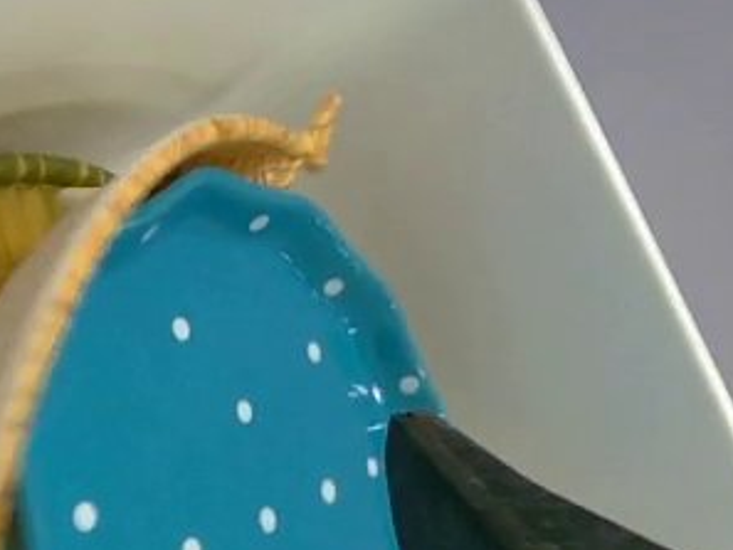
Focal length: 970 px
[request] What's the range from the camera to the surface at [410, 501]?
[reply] 13.2 centimeters
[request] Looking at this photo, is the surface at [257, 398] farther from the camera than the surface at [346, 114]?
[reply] no
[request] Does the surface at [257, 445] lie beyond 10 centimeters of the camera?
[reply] yes
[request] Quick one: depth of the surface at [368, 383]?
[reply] 32.9 centimeters
